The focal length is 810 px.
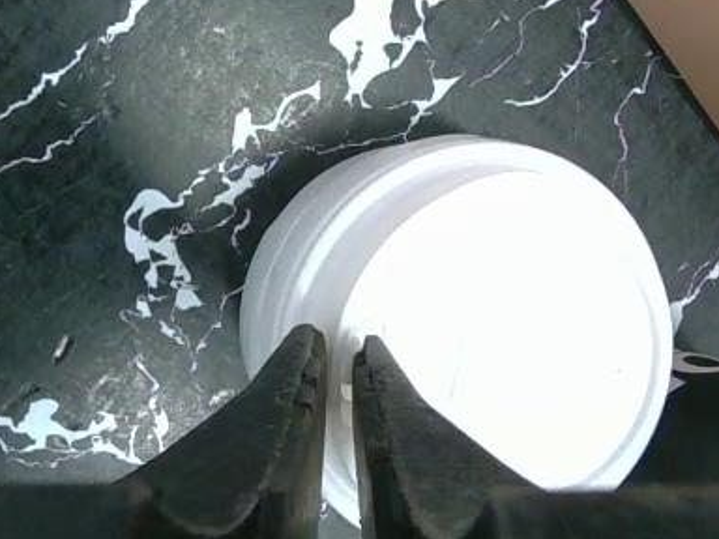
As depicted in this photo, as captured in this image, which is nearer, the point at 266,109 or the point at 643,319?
the point at 643,319

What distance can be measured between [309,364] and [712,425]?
0.364 ft

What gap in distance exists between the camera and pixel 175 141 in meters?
0.188

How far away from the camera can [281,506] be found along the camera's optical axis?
0.083 m

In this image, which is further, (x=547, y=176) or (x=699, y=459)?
(x=699, y=459)

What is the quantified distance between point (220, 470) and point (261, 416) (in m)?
0.018

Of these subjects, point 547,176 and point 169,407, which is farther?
point 169,407

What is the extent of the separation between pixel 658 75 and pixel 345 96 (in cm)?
8.9

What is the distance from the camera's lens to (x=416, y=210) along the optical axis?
0.484 feet

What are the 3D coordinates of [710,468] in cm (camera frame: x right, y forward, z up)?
(7.8, 18.1, -4.4)

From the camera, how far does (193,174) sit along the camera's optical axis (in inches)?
7.52

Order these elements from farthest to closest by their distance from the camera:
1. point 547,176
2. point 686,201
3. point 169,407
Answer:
point 686,201 → point 169,407 → point 547,176

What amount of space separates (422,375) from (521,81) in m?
0.095

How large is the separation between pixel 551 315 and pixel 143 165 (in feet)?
0.320

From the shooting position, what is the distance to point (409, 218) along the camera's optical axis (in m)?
0.147

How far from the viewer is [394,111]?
0.661 feet

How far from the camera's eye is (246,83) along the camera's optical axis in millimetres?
189

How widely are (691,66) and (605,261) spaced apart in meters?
0.082

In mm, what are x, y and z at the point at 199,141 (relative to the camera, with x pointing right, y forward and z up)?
(-38, 189, 30)

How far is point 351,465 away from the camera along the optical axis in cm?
15.2

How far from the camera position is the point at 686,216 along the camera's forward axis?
0.773 feet

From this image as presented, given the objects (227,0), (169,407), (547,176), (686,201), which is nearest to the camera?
(547,176)

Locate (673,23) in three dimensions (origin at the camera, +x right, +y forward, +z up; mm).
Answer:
(80, 205, 63)
